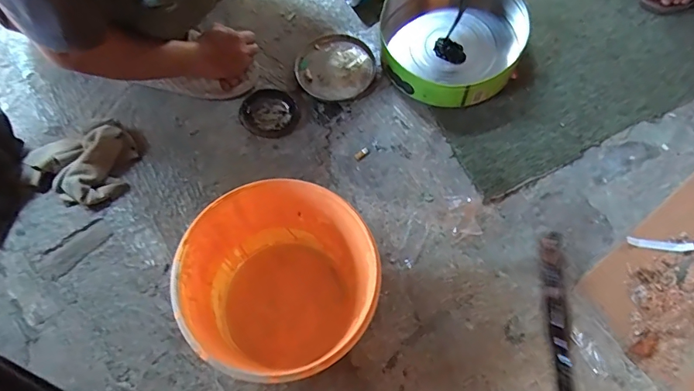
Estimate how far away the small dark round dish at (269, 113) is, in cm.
77.6
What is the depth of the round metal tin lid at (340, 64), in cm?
82.1
